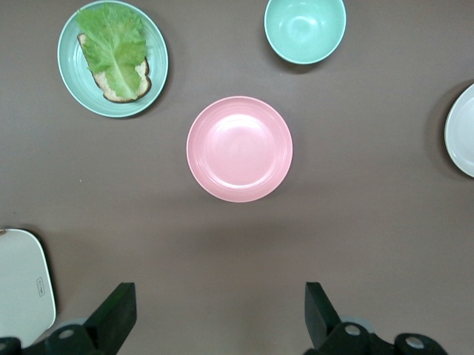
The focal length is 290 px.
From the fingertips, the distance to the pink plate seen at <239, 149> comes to 40.8 centimetres.
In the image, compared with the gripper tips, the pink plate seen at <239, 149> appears higher.
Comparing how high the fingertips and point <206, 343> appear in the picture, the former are higher.
